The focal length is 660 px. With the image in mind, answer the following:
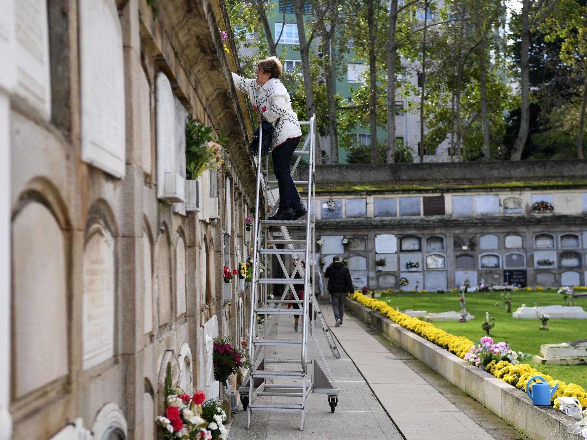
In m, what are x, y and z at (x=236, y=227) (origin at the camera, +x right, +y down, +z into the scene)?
(-0.81, 0.11, 9.25)

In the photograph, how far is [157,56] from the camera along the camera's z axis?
3.49 m

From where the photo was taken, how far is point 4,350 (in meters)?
1.55

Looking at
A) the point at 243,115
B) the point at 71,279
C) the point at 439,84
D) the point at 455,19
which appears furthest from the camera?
the point at 439,84

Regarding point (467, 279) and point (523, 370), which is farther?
point (467, 279)

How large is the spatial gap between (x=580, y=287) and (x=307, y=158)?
1462cm

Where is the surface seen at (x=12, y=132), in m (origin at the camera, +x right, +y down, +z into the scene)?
(-0.69, -0.21, 1.60)

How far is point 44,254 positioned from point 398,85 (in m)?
33.2

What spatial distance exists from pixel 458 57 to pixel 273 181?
2652 cm

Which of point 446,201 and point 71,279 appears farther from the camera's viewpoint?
point 446,201

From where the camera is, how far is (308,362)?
7361 mm

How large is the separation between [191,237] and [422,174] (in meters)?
22.6

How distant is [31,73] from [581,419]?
497cm

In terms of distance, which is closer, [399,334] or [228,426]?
[228,426]

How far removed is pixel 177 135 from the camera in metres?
4.03

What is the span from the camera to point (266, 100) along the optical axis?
257 inches

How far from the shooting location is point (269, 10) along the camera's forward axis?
26274 mm

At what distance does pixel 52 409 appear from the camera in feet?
6.18

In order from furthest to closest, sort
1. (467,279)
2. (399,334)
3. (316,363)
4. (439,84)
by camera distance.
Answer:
(439,84) > (467,279) > (399,334) > (316,363)

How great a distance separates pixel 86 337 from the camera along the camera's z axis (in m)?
2.21

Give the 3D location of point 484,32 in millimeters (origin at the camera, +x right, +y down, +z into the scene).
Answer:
(8601, -8467, 29671)

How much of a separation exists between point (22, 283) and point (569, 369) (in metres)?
8.45

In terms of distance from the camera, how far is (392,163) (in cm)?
2674
